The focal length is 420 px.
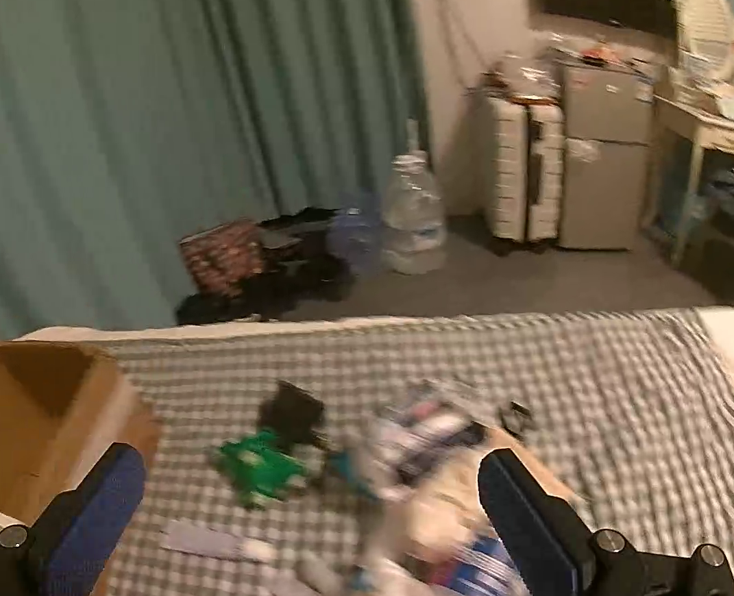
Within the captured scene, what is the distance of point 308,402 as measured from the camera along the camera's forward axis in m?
0.41

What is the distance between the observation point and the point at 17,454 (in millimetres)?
369

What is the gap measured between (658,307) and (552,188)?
624 mm

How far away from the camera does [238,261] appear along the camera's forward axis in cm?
163.9

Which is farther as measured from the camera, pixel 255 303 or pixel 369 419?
pixel 255 303

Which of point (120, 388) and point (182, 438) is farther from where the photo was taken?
point (182, 438)

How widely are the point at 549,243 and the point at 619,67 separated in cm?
82.2

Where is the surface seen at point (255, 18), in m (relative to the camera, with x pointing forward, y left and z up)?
(1.567, 0.459, 1.289)

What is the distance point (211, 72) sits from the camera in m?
1.61

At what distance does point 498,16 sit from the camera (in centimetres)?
143.7

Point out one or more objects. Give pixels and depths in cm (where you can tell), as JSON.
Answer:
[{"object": "suitcase", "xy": [526, 171], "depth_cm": 148.0}, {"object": "small fridge", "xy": [605, 157], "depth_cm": 138.7}, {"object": "cluttered desk", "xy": [725, 123]}, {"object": "box", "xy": [33, 425], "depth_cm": 40.6}]

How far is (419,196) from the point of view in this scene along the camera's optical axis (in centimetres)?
147.3

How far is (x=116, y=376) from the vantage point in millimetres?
349

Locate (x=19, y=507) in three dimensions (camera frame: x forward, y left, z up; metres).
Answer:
(0.341, 0.428, -0.259)

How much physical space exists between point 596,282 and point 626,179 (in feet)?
1.45

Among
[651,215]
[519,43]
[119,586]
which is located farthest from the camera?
[651,215]

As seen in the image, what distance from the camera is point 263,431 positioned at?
397mm

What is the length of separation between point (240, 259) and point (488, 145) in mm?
1100
